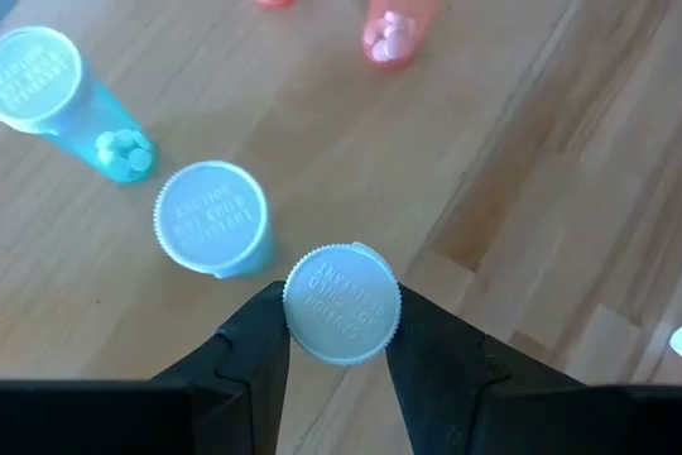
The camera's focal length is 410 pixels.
<question>need width of the white-capped pale green bottle</question>
<answer>2.6 centimetres</answer>
